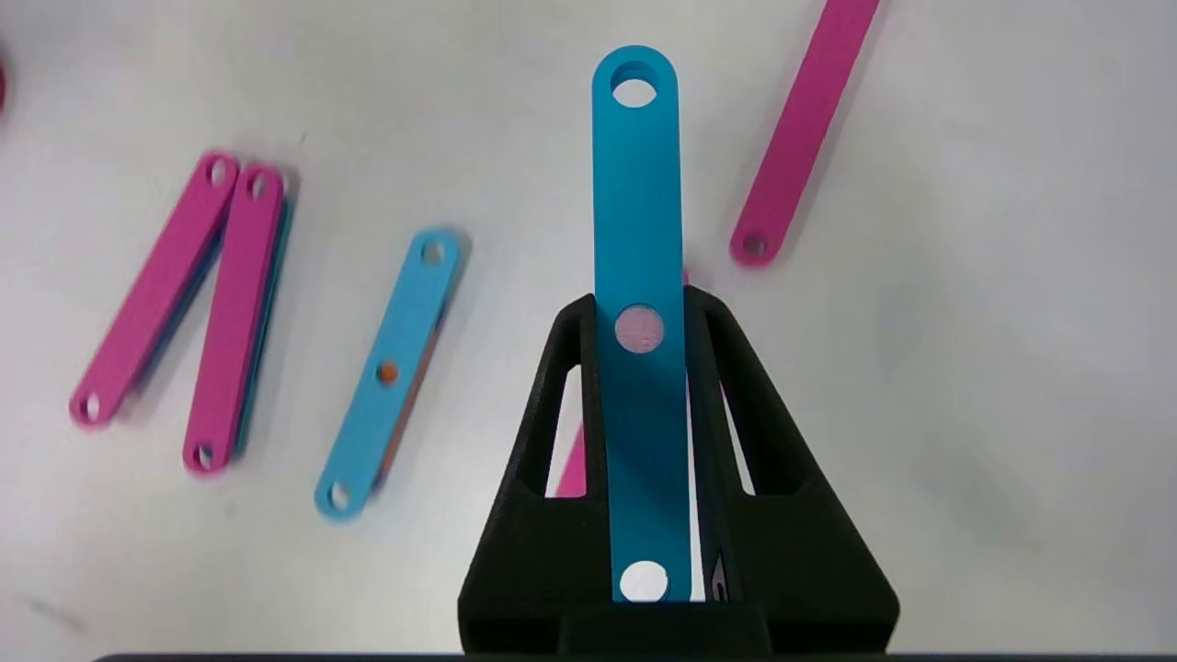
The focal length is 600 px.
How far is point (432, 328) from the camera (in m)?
0.232
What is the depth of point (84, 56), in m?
0.271
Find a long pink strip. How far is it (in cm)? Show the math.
Pixel: (255, 208)
Edges: (204, 472), (264, 167)
Span in the image = sqrt((264 - 204)^2 + (472 - 167)^2) = 311 px
Physical span ≈ 12.7 cm
Depth = focal length * physical span / span in the image = 600 * 12.7 / 311 = 24.5 cm
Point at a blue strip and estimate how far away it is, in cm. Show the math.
Pixel: (635, 131)
Edges: (597, 325), (683, 322)
Span in the image = sqrt((683 - 597)^2 + (325 - 322)^2) = 86 px
Physical span ≈ 1.8 cm
Depth = focal length * physical span / span in the image = 600 * 1.8 / 86 = 12.6 cm
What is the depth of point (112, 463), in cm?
25.7
